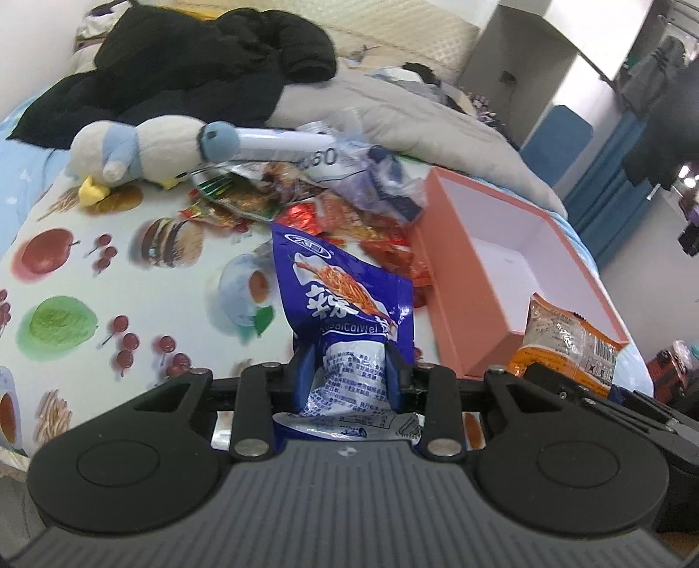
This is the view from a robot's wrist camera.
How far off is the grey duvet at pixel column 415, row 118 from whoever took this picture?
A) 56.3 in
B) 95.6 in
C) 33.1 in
C) 33.1 in
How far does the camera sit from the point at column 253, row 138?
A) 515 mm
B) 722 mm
A) 515 mm
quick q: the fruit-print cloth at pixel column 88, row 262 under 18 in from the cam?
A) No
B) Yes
B) Yes
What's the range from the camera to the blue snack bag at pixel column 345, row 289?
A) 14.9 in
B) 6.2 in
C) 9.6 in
B) 6.2 in
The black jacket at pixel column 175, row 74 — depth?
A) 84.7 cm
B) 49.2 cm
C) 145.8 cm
B) 49.2 cm
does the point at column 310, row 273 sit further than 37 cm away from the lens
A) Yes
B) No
B) No
